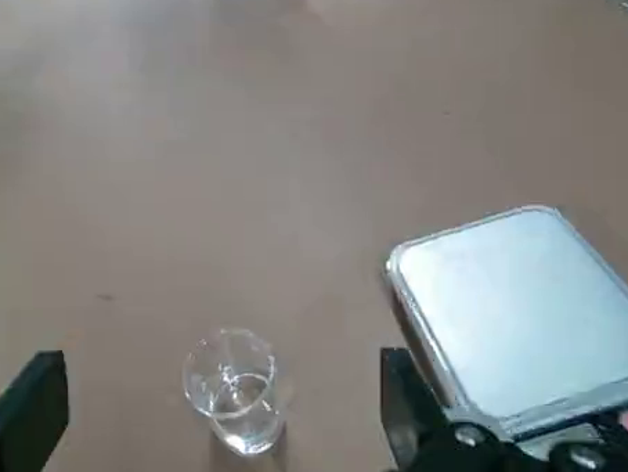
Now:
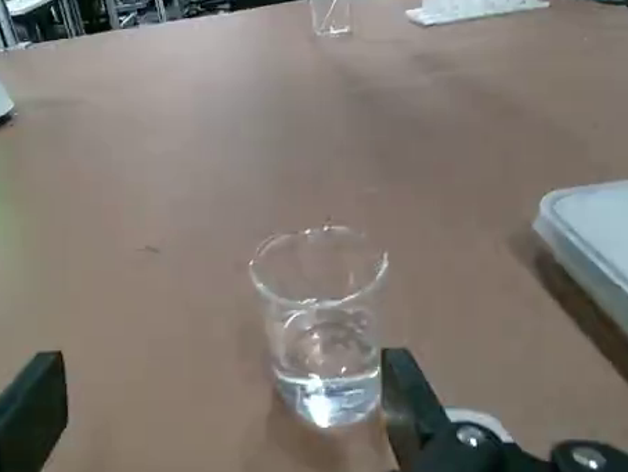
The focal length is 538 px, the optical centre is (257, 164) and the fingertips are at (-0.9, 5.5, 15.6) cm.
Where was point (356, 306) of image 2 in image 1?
[261, 376]
